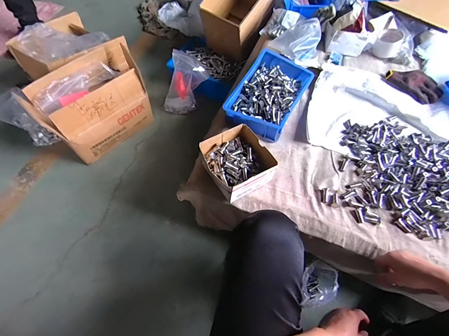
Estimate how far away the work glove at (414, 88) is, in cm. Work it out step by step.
Edge pixels: (389, 70), (439, 100)
Physical span ≈ 18.8 cm
Span in the image = √((439 - 389)² + (100 - 70)²) = 58 px
Focal length ≈ 240 px
Depth = focal length · physical span / span in the image = 240 · 18.8 / 58 = 77.8 cm
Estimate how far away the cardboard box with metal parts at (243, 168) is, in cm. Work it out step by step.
Edge pixels: (221, 132), (254, 190)
Physical span ≈ 16.4 cm
Span in the image = √((254 - 221)² + (190 - 132)²) = 67 px
Depth = focal length · physical span / span in the image = 240 · 16.4 / 67 = 58.7 cm
